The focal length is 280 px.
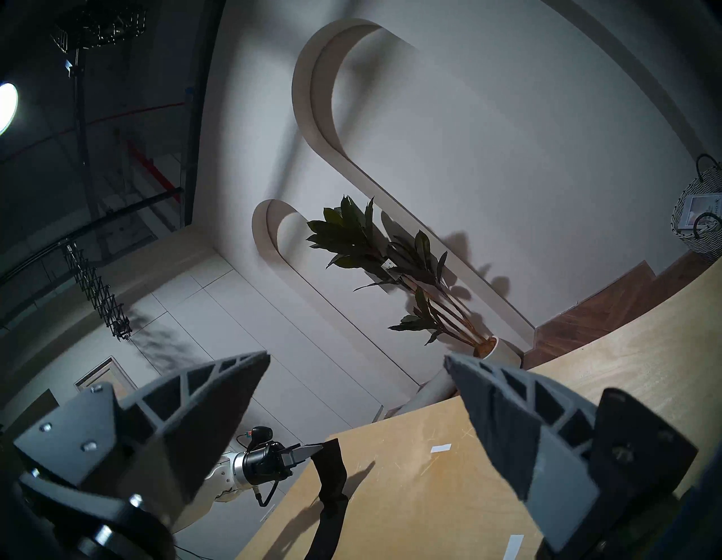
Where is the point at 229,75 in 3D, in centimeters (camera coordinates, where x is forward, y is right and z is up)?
(174.5, -91.0, 146.5)

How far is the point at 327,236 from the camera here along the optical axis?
159.6 cm

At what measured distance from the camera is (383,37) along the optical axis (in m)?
1.33

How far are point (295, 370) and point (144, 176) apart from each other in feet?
12.45

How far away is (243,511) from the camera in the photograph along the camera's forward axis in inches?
68.04

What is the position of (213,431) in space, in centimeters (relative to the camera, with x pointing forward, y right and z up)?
(7.9, -4.5, -4.7)

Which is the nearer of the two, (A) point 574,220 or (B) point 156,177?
(A) point 574,220

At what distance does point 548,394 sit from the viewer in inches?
2.69

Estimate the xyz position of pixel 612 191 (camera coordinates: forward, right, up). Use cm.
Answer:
(101.6, 112.8, 39.0)

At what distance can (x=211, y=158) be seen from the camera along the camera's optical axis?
7.479ft

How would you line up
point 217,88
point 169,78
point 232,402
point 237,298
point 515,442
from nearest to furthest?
point 515,442, point 232,402, point 217,88, point 237,298, point 169,78

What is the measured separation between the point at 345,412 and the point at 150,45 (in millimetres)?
4679

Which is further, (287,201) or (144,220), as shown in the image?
(144,220)

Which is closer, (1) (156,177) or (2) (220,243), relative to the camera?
(2) (220,243)

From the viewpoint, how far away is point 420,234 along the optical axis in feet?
5.02

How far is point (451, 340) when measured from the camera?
6.279ft

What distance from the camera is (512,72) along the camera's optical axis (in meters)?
1.00

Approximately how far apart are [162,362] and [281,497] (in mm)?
1448

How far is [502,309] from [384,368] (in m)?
1.29

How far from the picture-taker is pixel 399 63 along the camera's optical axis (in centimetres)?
136.5

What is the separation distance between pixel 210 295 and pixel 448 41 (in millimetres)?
2723

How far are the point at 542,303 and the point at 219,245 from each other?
3.01 meters

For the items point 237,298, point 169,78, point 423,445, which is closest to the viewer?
point 423,445
